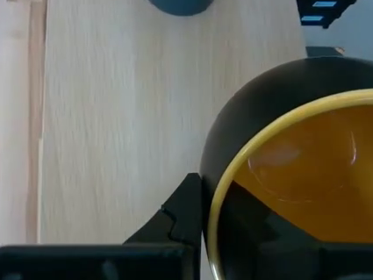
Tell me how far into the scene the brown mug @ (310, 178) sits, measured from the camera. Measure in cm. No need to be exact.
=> 14 cm from the camera.
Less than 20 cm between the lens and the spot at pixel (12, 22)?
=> no
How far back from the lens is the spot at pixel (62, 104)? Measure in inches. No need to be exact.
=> 7 in or so.
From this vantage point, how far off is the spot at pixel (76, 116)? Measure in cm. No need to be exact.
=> It's about 19 cm away.
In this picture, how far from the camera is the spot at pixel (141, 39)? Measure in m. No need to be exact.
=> I'd say 0.21 m.
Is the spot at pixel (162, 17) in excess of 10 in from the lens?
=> no
